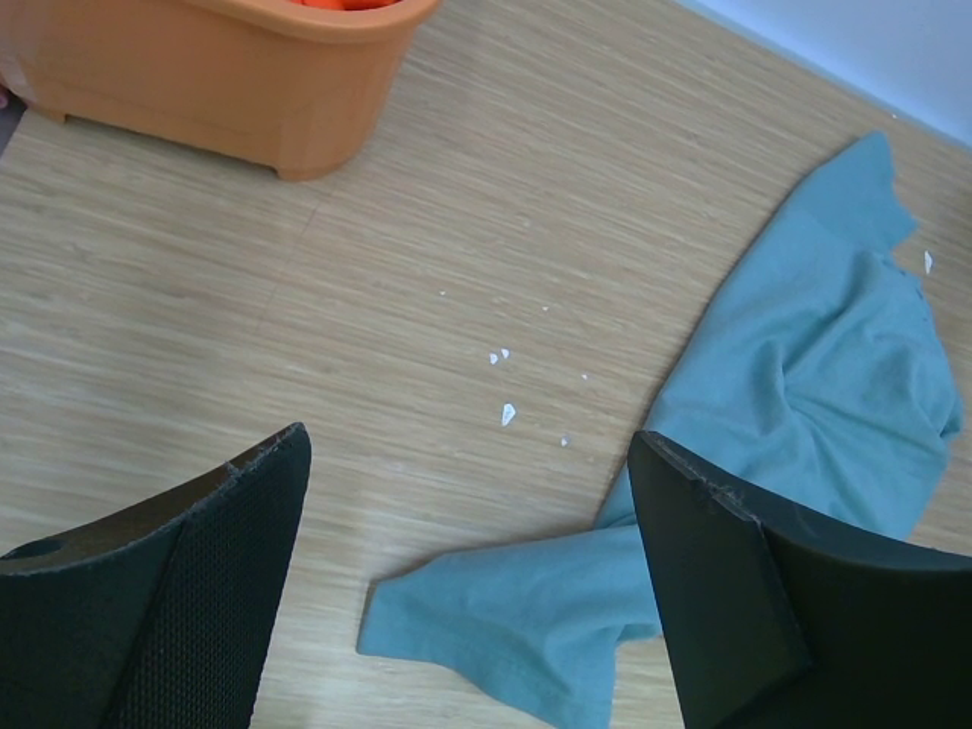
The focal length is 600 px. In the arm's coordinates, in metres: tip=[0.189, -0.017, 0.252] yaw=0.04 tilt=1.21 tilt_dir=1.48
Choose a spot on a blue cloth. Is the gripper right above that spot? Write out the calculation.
Blue cloth: pixel (811, 386)
Going straight down, the gripper lands at: (348, 511)
Offset right in the image ≈ 0.371 m
Offset up in the image ≈ 0.106 m
Image right, in the arm's axes = (cos(yaw), sin(yaw)) = (cos(0.04), sin(0.04)) = (0.999, 0.040)
Image up, in the arm's axes = (-sin(yaw), cos(yaw)) = (-0.040, 0.999)
Move = offset right × image right + offset up × image up = 0.371 × (0.999, 0.040) + 0.106 × (-0.040, 0.999) = (0.366, 0.121) m
Goal = tip + move = (0.189, -0.017) + (0.366, 0.121) = (0.555, 0.104) m
Length of the move = √(0.366² + 0.121²) = 0.385 m
Lined up (within 0.02 m)? 0.385 ≥ 0.02, so no
